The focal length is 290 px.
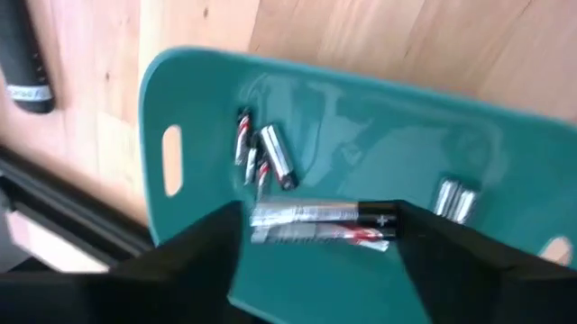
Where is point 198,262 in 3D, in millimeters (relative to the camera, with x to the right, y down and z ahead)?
(-21, 22, 67)

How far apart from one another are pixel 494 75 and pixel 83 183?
394 millimetres

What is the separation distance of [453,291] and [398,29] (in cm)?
14.4

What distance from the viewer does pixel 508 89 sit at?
0.157 metres

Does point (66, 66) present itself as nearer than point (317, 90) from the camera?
No

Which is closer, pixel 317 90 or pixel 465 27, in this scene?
pixel 465 27

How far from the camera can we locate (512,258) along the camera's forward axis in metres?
0.062

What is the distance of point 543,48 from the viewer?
145 millimetres

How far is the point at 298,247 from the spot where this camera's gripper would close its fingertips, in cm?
12.9

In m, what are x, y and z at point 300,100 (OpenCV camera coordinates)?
(0.006, -0.044, 0.199)

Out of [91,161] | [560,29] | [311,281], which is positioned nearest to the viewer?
[560,29]

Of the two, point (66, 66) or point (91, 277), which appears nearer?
point (91, 277)

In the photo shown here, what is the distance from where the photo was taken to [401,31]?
164 millimetres

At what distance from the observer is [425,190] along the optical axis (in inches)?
7.55

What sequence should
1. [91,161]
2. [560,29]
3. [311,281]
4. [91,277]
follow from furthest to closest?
[91,161]
[311,281]
[560,29]
[91,277]

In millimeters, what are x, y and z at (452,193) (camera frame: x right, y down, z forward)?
(101, 18, 182)

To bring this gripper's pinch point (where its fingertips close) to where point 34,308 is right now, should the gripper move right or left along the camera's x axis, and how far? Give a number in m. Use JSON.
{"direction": "left", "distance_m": 0.041}

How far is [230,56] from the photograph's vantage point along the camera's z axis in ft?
0.482

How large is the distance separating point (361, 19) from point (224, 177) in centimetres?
14.8

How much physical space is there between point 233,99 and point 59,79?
0.649 feet

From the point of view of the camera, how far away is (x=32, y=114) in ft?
1.031

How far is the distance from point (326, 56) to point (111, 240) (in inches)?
12.41

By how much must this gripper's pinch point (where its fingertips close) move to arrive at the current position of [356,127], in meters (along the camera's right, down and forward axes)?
(0.033, -0.044, 0.083)

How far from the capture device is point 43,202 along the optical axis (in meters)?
0.357

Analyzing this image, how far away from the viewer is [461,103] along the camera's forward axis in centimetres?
12.3

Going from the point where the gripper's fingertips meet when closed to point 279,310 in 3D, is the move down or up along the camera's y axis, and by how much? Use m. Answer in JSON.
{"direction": "down", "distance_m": 0.075}

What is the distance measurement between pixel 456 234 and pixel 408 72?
123mm
